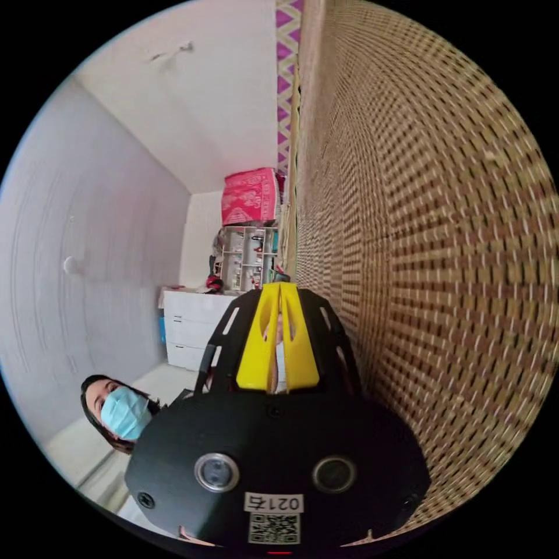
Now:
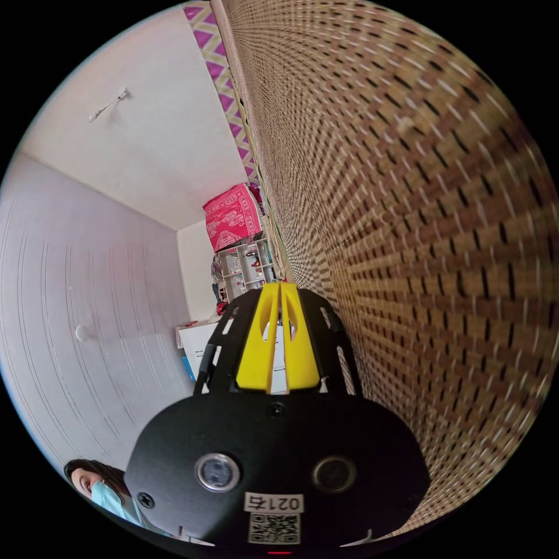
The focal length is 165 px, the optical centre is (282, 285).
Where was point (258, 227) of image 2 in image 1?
[272, 214]
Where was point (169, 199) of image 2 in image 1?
[194, 160]
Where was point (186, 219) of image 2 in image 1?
[204, 185]
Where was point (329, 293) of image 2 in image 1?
[350, 286]
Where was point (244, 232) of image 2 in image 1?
[257, 214]
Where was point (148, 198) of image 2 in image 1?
[175, 152]
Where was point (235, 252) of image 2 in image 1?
[242, 231]
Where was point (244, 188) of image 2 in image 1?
[270, 173]
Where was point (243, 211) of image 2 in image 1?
[263, 195]
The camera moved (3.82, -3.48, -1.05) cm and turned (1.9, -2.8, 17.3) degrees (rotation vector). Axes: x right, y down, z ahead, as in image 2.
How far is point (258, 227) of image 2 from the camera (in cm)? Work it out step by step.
In image 1: (272, 214)
Lens distortion: small
Corrected for the turn = (272, 214) rotated by (-1.9, 2.8, -17.3) degrees = (261, 225)
Disparity in x = 261 − 258 = 3 px, too small to triangulate
Depth by eye ≈ 275.7 cm
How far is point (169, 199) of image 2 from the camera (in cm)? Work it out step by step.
In image 1: (194, 160)
Lens distortion: too large to triangulate
Depth by eye ≈ 234.1 cm
